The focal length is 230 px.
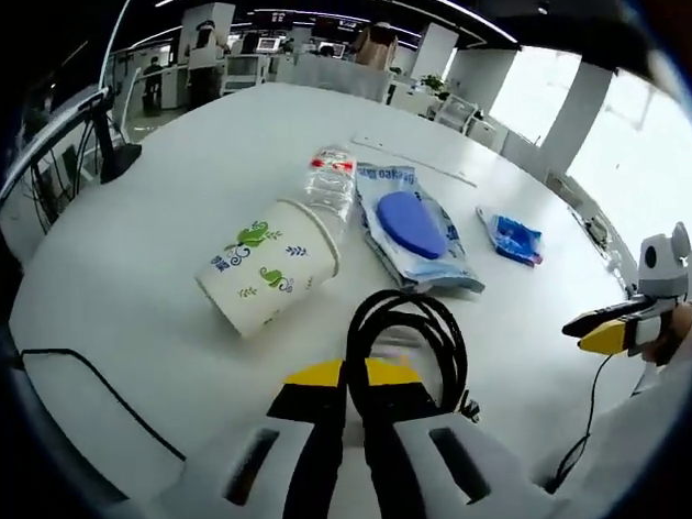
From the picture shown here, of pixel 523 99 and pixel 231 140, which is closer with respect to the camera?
pixel 231 140

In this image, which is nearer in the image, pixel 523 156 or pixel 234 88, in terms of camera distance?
pixel 523 156

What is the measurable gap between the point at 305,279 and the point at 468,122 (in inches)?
135.86

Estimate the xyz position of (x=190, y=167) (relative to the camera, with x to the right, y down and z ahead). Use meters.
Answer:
(-0.225, -0.131, 0.260)

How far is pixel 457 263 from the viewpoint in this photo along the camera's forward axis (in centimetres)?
23.9

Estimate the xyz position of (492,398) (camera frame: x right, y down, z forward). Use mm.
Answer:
(132, 127, 151)

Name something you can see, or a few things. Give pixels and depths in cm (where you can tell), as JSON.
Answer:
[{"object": "coiled black cable", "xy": [436, 328]}, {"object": "small blue packet", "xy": [512, 239], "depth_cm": 31.4}, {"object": "clear plastic bottle", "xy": [328, 181]}, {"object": "paper cup", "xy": [265, 265], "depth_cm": 12.6}, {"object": "blue disc", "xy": [411, 225], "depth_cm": 25.7}]

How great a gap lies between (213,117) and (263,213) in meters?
0.468

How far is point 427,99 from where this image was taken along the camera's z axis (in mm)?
2395

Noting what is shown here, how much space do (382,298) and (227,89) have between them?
2976 mm

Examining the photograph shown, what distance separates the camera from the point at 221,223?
0.688ft

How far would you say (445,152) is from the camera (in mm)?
541

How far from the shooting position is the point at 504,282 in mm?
256

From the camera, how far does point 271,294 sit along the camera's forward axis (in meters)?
0.127

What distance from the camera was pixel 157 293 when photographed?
0.481 ft

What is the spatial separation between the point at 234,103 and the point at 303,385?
69.3 cm

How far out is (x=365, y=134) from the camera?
0.461 meters

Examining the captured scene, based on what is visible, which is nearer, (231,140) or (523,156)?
(231,140)
